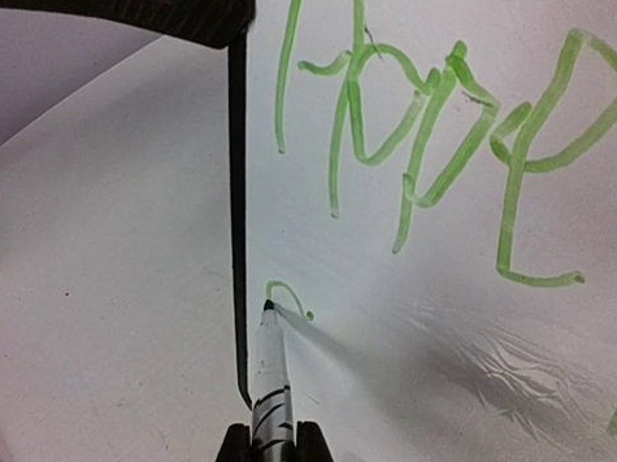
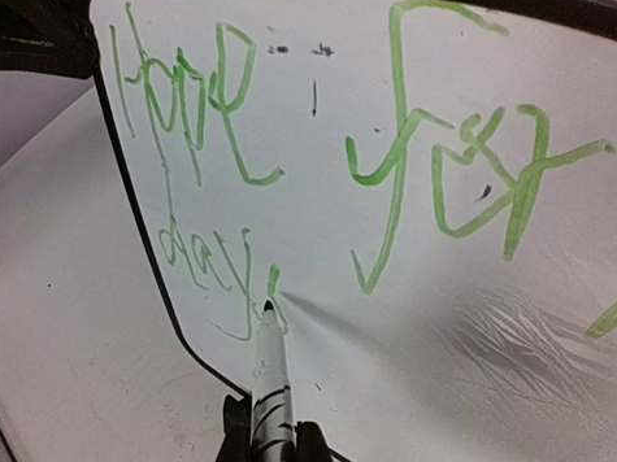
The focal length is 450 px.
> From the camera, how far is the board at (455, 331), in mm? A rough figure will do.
114 millimetres
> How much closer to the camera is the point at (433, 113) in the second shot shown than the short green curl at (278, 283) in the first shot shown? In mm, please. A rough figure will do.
54 millimetres
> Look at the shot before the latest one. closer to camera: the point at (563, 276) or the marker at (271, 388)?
the point at (563, 276)
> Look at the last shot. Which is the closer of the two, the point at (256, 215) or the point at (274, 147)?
the point at (274, 147)
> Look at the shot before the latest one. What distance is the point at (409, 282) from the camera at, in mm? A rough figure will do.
103 millimetres
